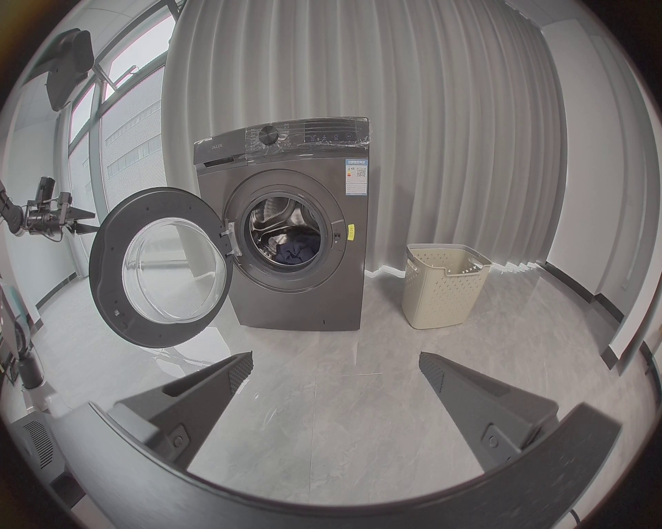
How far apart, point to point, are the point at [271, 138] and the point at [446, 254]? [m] 0.944 m.
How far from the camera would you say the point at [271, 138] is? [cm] 43.6 cm.
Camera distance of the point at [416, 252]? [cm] 84.7 cm.
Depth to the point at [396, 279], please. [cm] 120.0 cm.
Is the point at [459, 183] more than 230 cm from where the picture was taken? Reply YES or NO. NO.
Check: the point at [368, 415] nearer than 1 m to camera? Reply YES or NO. YES.
